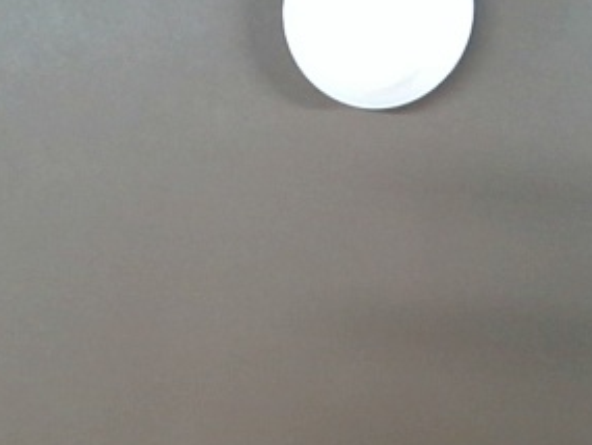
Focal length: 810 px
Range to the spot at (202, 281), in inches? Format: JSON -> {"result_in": 23.5}
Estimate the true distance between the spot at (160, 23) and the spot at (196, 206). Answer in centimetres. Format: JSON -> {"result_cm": 12.9}
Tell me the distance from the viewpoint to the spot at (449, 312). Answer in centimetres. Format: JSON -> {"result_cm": 59.8}
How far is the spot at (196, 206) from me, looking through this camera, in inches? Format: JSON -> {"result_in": 23.1}
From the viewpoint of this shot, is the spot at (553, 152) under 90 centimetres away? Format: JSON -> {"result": true}
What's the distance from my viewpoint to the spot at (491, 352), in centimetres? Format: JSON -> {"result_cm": 60.2}
